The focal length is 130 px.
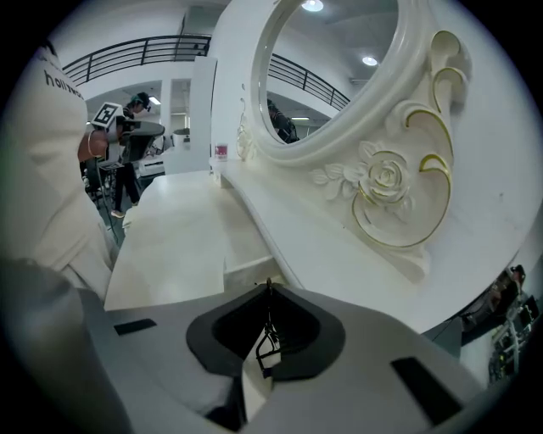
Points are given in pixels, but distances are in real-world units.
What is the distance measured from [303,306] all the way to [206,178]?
1.978 feet

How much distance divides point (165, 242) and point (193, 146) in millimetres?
1537

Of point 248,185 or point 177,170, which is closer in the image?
point 248,185

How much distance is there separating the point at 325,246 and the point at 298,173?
0.543 feet

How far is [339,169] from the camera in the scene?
0.18 meters

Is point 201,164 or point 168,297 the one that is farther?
point 201,164

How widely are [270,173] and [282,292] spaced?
323 millimetres

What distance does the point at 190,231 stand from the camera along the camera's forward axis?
26.7 cm

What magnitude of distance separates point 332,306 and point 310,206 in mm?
198

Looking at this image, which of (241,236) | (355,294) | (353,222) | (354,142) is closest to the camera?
(355,294)

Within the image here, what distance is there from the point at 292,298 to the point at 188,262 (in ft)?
0.70

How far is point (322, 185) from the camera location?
0.21m

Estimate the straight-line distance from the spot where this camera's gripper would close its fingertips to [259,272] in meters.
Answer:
0.05

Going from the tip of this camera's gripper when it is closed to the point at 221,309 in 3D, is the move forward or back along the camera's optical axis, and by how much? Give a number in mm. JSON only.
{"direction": "back", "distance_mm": 43}

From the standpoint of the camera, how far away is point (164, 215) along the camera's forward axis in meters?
0.30

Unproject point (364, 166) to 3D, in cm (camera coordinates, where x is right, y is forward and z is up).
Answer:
(12.3, 14.2, 7.1)

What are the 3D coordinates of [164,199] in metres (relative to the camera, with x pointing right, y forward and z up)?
(-0.375, 0.361, 0.068)

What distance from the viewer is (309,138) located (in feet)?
0.66

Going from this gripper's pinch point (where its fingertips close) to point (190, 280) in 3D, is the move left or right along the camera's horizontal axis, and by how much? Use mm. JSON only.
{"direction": "left", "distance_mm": 132}

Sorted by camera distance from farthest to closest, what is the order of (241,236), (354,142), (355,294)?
1. (241,236)
2. (354,142)
3. (355,294)

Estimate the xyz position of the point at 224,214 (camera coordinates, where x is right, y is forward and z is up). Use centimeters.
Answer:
(-12.9, 32.7, 1.2)

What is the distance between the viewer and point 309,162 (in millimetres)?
220

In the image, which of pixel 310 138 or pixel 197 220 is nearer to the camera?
pixel 310 138

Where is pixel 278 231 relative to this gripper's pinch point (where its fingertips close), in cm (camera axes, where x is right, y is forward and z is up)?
(1.5, 7.0, 3.5)

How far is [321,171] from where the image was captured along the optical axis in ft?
0.69

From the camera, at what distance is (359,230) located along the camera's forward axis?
17.0cm

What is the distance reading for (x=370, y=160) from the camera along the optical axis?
0.432 ft
